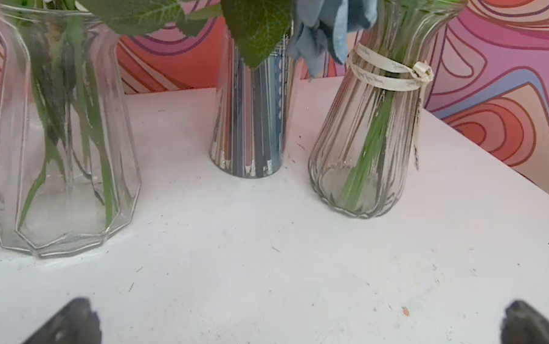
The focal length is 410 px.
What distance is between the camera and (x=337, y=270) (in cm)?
37.0

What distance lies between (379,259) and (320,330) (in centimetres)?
9.5

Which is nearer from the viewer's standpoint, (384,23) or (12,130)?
(12,130)

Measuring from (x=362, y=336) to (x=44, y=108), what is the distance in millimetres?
272

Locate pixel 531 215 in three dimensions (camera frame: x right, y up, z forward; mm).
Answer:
(300, -45, 480)

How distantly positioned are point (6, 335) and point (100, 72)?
0.538ft

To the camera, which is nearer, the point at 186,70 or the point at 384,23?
the point at 384,23

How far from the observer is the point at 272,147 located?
0.434m

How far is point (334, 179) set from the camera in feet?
1.356

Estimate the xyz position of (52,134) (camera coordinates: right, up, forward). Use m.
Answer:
(-0.152, 0.027, 0.288)

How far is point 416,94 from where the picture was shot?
0.364 m

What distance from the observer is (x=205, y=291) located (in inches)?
13.07

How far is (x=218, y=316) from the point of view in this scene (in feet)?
1.046

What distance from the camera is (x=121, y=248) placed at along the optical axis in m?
0.350

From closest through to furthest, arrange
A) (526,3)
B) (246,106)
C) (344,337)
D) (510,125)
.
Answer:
(344,337) < (246,106) < (526,3) < (510,125)

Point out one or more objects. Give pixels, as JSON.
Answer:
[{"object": "glass vases", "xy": [375, 123]}]

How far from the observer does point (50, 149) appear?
293mm

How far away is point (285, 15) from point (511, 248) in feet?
1.327
